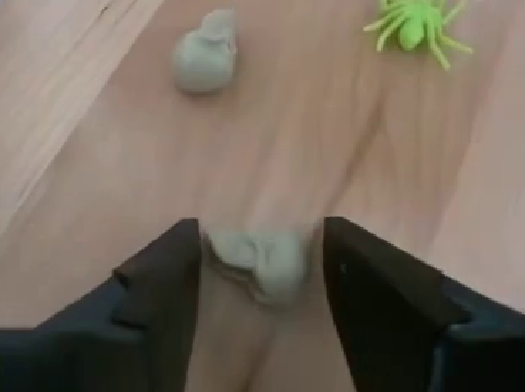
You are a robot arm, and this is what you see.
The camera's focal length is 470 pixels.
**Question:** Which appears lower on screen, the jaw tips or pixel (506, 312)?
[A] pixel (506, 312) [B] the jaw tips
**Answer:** [A] pixel (506, 312)

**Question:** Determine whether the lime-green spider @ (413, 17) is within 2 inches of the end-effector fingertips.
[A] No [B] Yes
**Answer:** [A] No

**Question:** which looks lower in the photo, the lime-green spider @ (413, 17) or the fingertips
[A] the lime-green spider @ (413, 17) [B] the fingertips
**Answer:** [B] the fingertips

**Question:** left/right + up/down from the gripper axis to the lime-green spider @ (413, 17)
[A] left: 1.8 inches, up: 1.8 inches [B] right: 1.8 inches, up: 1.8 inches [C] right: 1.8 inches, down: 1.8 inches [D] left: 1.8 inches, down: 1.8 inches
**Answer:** [B] right: 1.8 inches, up: 1.8 inches

